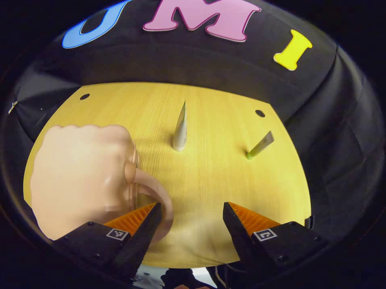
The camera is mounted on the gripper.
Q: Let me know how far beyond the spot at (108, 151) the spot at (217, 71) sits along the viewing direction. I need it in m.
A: 0.306 m.
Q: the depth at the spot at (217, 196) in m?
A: 0.289 m.
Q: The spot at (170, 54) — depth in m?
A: 0.383 m.
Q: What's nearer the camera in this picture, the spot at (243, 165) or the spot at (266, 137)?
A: The spot at (266, 137).
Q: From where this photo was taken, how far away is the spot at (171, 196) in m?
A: 0.273 m.
